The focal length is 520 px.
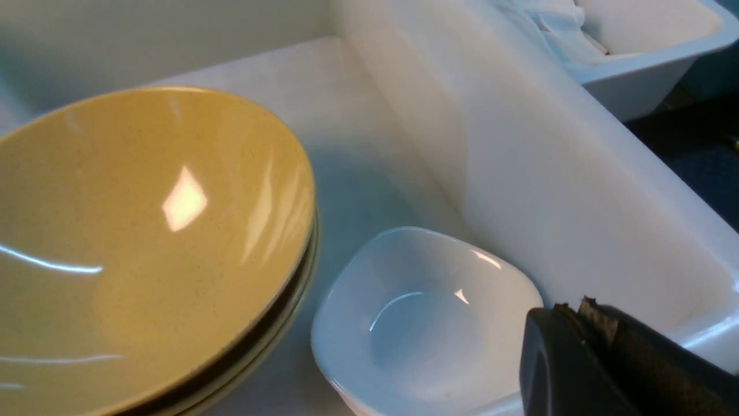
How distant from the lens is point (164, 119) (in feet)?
1.147

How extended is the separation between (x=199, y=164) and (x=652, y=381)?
0.323 m

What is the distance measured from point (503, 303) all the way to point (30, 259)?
0.301 metres

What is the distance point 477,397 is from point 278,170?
0.601 ft

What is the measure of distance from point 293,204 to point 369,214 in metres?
0.126

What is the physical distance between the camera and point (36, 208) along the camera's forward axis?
0.332 m

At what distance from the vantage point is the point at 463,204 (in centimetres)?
41.3

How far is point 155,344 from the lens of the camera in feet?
1.066

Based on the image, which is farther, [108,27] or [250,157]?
[108,27]

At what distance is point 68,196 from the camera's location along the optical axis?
0.342m

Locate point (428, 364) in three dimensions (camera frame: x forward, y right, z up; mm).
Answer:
(332, 35, -96)

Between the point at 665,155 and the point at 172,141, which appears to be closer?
the point at 172,141

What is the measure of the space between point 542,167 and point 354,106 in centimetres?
25.8

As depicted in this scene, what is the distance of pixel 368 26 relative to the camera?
1.657 ft

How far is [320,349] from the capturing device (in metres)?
0.317

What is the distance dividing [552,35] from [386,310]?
34.9cm

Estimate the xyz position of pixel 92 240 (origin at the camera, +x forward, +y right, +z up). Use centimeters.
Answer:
(35.2, -18.8, -1.7)

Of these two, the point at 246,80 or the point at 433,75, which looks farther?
the point at 246,80

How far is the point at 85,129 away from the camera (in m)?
0.341

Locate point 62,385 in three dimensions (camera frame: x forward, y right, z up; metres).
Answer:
(0.283, -0.168, -0.092)

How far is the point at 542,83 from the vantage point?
0.937 ft
